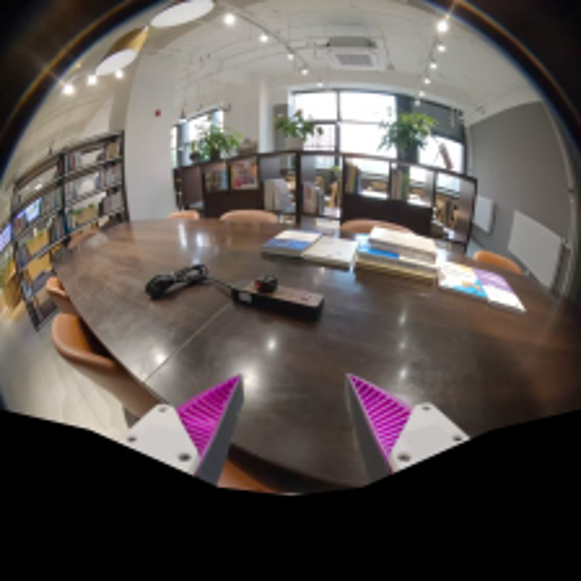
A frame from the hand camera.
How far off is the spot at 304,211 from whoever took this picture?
About 1.99 m
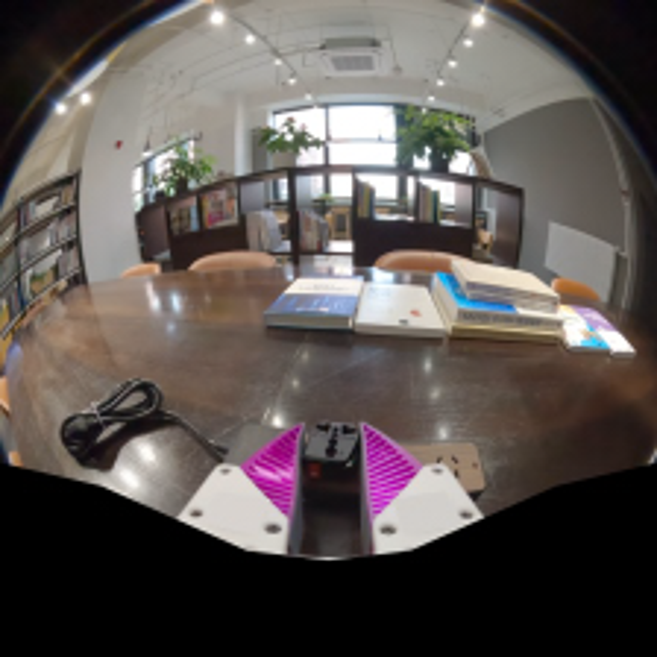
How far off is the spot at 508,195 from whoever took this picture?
About 1.35 m
